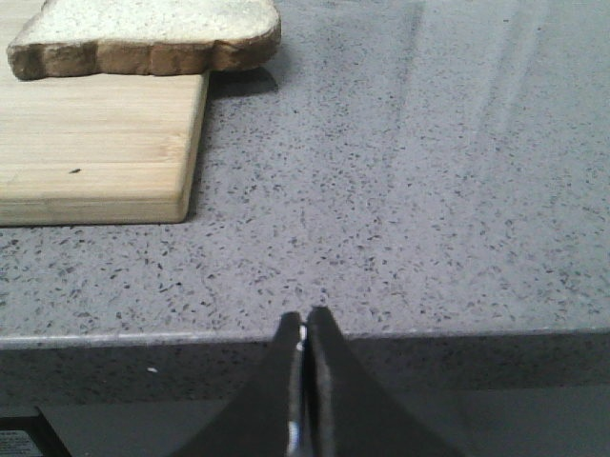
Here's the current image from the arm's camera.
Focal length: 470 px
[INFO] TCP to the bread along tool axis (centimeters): 16.0
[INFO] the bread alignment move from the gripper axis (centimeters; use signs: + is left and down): (11.9, -7.2)
